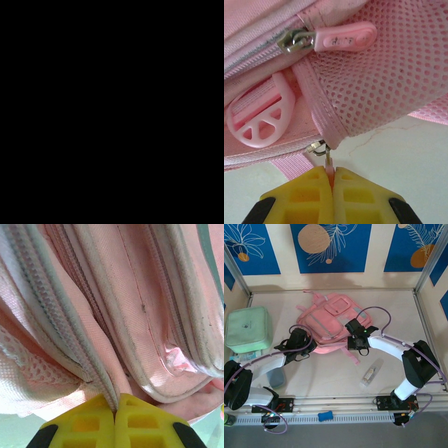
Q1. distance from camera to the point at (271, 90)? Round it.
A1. 8 centimetres

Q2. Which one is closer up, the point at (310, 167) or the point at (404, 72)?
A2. The point at (404, 72)

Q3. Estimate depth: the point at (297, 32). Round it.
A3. 7 centimetres

